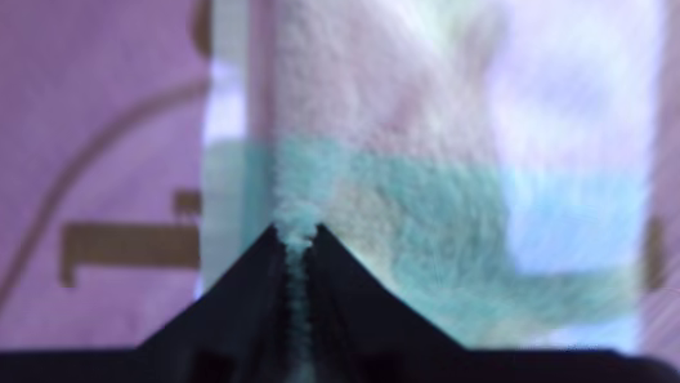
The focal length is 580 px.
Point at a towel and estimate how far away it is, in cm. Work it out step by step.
Position in the image: (438, 34)
Edges: (216, 59), (655, 73)
Span in pixels = √((655 - 216)² + (73 - 59)²) = 439 px
True span ≈ 13.0 cm
Depth = focal length · true span / span in pixels = 580 · 13.0 / 439 = 17.2 cm
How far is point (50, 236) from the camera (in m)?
0.202
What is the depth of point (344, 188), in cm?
15.4
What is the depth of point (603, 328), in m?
0.153
